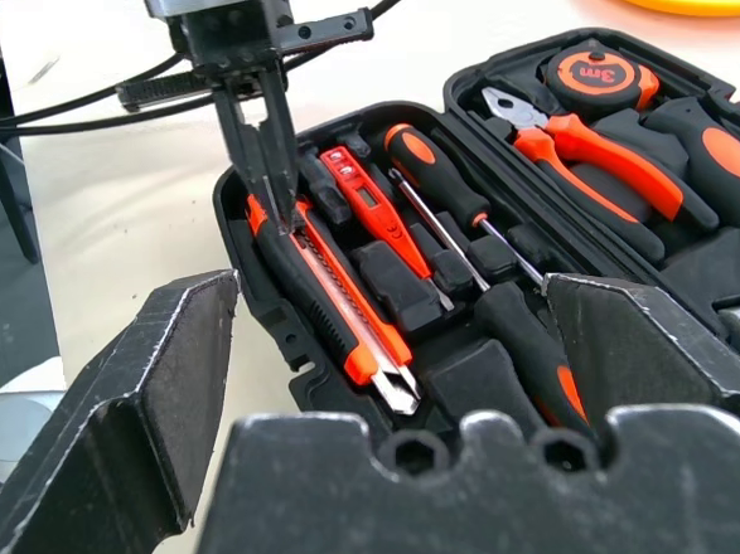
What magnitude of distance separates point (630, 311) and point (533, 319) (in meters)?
0.14

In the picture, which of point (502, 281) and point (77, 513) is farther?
point (502, 281)

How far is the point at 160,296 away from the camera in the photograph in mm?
76

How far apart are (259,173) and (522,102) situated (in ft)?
0.55

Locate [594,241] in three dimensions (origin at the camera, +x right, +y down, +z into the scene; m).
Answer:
(0.102, -0.017, 0.229)

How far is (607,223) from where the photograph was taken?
233 mm

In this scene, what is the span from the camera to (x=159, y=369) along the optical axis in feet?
0.21

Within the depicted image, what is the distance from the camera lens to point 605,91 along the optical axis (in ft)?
0.96

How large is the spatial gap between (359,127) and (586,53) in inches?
6.12

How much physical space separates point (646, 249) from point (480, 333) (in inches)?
3.25

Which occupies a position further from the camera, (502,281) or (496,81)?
(496,81)

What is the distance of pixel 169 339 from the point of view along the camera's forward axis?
0.219 ft

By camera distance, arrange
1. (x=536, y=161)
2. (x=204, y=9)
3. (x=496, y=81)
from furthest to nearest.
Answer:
(x=496, y=81)
(x=536, y=161)
(x=204, y=9)

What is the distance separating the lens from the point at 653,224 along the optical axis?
0.25m

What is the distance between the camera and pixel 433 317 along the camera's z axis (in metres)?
0.22

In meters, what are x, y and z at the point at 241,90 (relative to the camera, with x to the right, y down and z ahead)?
(-0.058, -0.085, 0.224)

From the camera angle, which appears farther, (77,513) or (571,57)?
(571,57)

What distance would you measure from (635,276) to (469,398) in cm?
9.1

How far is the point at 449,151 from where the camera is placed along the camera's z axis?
0.923 feet

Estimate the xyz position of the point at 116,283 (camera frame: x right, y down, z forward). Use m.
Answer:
(-0.139, 0.004, 0.272)

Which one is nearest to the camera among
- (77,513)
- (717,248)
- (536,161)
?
(77,513)

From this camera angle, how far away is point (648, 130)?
271mm

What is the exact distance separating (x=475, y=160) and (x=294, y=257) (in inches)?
4.40
